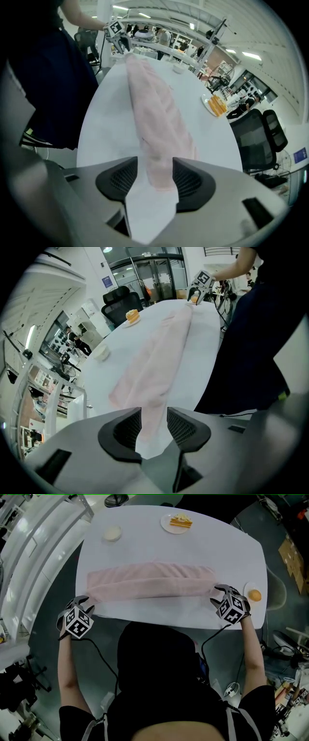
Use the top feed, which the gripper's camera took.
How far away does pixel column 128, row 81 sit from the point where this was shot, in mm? 276 millimeters.
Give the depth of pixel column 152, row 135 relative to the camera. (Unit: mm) 187 millimeters.
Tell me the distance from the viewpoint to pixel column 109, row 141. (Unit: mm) 154 millimeters.
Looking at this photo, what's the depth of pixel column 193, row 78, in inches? 19.1 inches.
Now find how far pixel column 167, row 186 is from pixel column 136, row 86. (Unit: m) 0.336 meters.
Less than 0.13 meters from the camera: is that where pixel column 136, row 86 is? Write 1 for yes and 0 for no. 0
